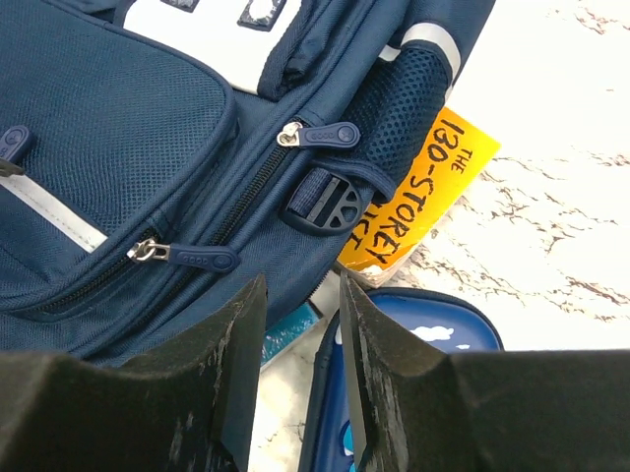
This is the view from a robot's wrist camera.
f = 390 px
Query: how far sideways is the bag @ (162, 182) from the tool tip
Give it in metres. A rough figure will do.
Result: Left by 0.06 metres.
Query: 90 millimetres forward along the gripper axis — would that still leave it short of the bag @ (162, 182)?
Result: No.
